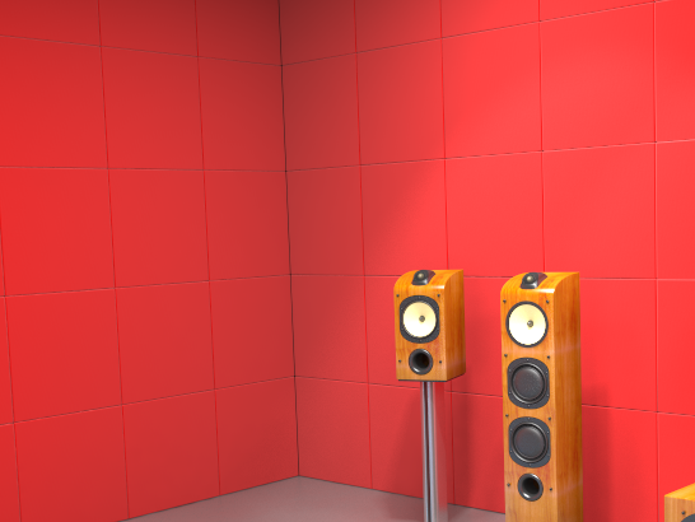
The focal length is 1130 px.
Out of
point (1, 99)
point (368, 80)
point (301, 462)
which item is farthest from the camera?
point (301, 462)

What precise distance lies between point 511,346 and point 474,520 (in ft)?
3.38

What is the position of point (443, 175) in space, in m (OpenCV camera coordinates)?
(0.41, -0.36, 4.83)

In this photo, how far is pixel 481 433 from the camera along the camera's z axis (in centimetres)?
474

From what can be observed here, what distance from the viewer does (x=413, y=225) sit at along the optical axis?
496 centimetres

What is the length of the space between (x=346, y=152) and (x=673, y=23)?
5.57 ft

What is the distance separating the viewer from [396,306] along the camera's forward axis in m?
4.27

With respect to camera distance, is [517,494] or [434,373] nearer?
[517,494]

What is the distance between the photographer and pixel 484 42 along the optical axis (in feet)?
15.2

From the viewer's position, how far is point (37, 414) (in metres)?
4.57

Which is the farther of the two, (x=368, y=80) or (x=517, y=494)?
(x=368, y=80)

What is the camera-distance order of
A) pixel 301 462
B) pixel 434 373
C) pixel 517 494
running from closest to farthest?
pixel 517 494 → pixel 434 373 → pixel 301 462

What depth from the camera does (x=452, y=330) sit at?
4266 millimetres

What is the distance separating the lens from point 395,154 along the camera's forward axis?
198 inches

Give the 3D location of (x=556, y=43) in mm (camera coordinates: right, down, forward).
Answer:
(811, -836, 4399)

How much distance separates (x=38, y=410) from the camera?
15.0 feet

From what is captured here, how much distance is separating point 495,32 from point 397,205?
34.6 inches

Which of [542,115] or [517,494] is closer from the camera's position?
[517,494]

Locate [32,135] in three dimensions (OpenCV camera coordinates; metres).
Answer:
(-1.24, -0.49, 4.57)

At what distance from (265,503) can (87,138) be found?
176cm

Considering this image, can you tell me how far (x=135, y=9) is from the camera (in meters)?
4.92

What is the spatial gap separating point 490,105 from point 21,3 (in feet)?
6.19

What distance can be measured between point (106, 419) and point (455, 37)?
2168 millimetres
